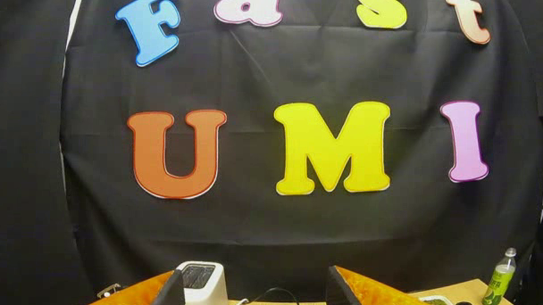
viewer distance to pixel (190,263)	65 cm
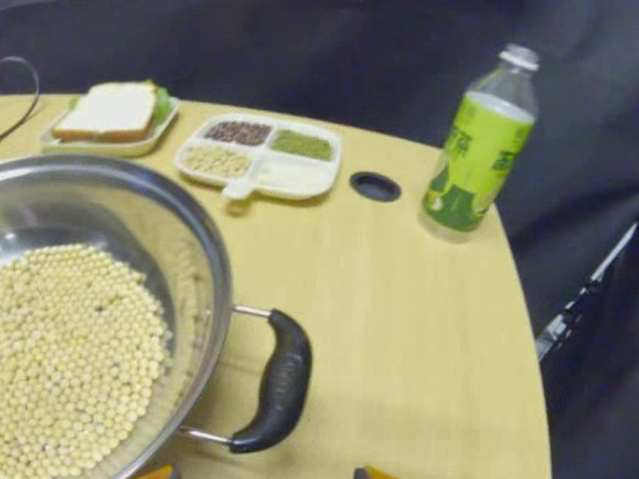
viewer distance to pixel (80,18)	56 cm
